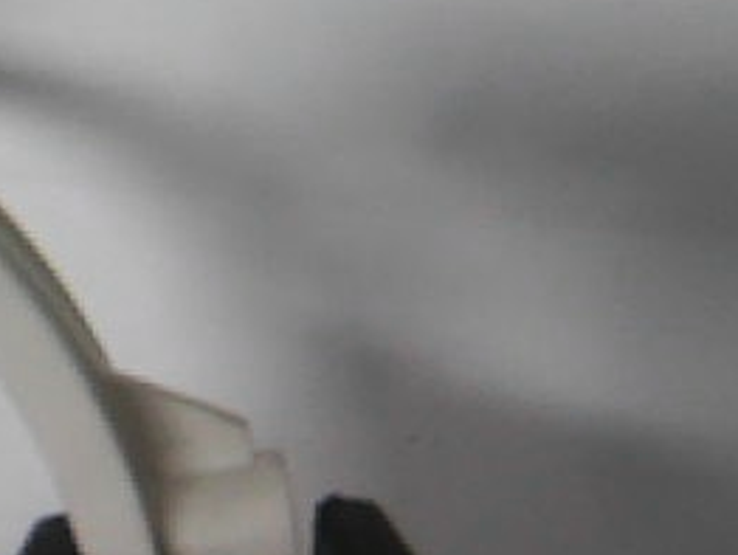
does the spot at pixel (195, 418) sit closer to the lens than the spot at pixel (314, 398) does
=> Yes
Is the spot at pixel (345, 32) more distant from the camera than 10 inches?
=> No
Camera-to-spot at pixel (685, 18) range?
=> 7.0 inches
From the viewpoint of this shot, is the spot at pixel (398, 345) under 20 inches away?
=> Yes
Report the depth value at the spot at pixel (153, 125).
=> 7.0 inches
